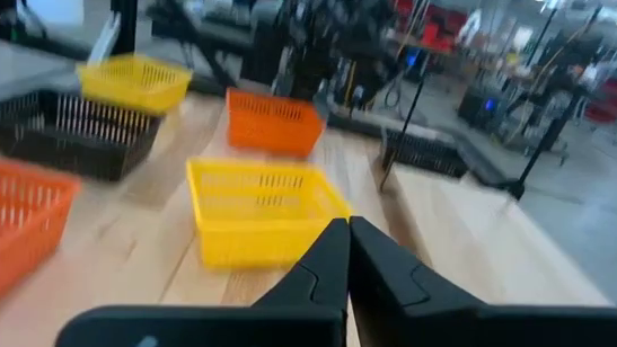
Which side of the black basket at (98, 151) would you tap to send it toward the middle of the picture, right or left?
left
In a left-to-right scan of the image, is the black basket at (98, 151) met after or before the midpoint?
before
